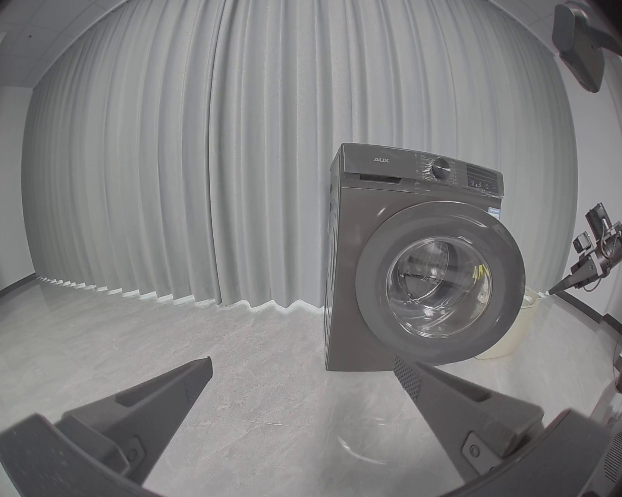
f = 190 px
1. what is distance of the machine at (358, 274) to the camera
Roughly 56.6 centimeters.
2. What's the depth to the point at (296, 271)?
Roughly 117.0 centimeters.
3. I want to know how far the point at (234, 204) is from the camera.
Roughly 104.5 centimeters.
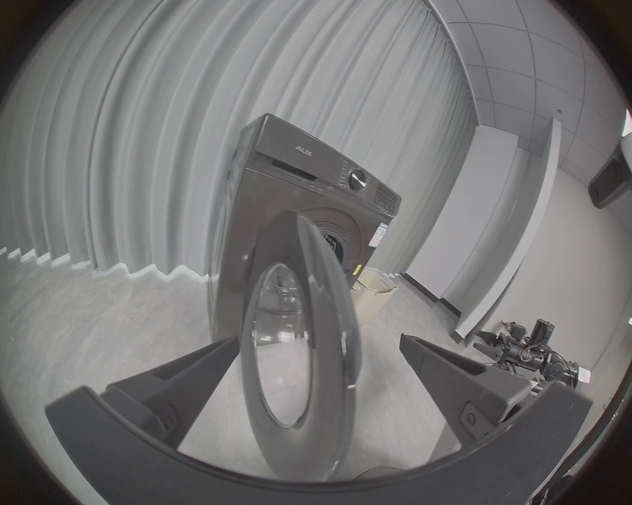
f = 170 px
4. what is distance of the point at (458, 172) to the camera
Roughly 186.3 centimeters.
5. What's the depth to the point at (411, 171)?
Roughly 136.8 centimeters.
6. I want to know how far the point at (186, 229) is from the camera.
Roughly 76.5 centimeters.
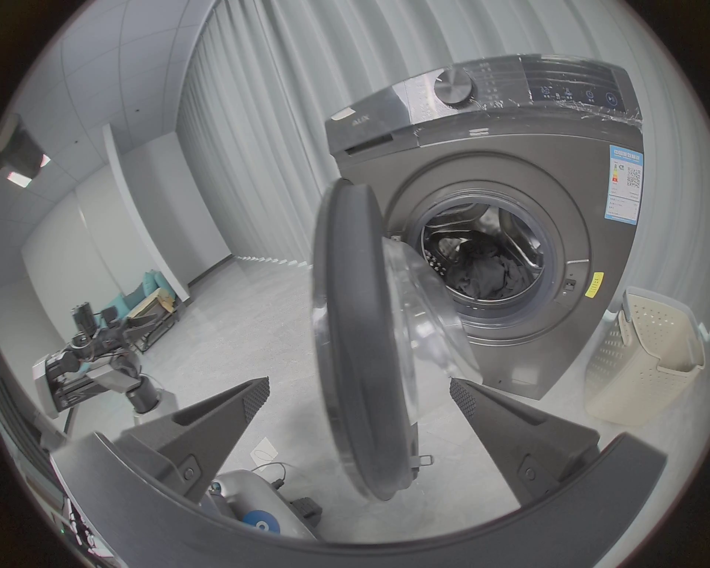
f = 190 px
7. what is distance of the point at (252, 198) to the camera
Roughly 168.6 centimeters.
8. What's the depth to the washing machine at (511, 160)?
Roughly 20.4 centimeters.
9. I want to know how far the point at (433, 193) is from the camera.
Roughly 32.7 centimeters.
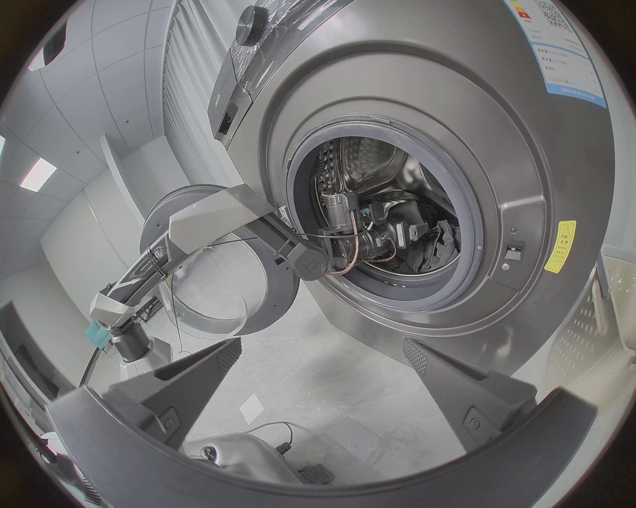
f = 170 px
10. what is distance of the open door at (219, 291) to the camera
Roughly 41.8 centimeters.
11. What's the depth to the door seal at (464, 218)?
Roughly 13.0 centimeters.
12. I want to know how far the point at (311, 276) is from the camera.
Roughly 27.3 centimeters.
